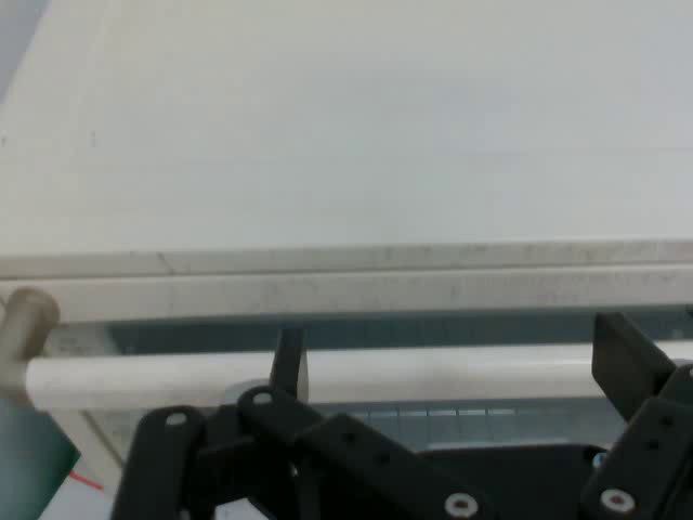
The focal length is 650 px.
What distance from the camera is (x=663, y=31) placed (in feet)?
1.184

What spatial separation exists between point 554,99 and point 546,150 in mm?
37

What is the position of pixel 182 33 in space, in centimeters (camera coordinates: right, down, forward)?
(-9.2, -12.7, 37.0)

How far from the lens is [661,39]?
1.168ft

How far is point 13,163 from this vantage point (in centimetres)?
30.9

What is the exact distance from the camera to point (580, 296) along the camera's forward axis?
29.9 cm

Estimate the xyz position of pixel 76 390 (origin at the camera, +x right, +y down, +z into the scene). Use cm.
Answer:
(-10.6, 5.2, 25.9)

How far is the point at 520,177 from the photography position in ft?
0.974

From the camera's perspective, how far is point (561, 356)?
25.9 centimetres

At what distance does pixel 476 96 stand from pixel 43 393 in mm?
239

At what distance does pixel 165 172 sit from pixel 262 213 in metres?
0.054

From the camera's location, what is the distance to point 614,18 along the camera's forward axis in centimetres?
36.8

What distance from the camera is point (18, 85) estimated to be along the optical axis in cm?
34.4

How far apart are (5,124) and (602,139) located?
0.289 m

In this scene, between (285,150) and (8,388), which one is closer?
(8,388)

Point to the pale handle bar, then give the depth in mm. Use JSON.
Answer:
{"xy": [432, 374], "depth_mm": 256}

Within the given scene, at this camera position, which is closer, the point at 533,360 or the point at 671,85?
the point at 533,360

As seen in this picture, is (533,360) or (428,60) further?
(428,60)
